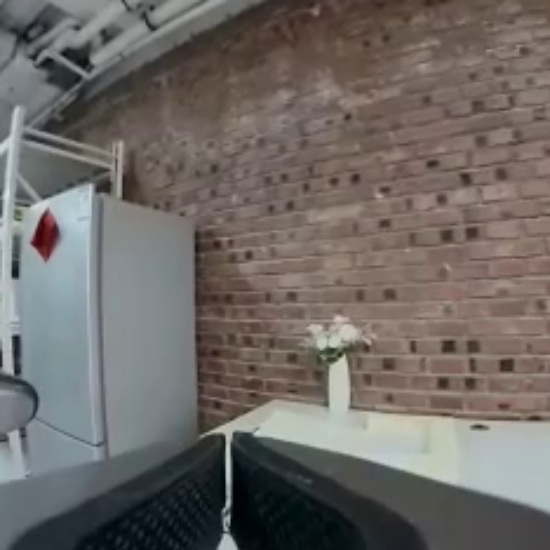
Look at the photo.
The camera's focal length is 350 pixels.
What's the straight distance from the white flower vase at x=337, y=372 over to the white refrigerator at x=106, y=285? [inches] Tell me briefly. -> 31.6 inches
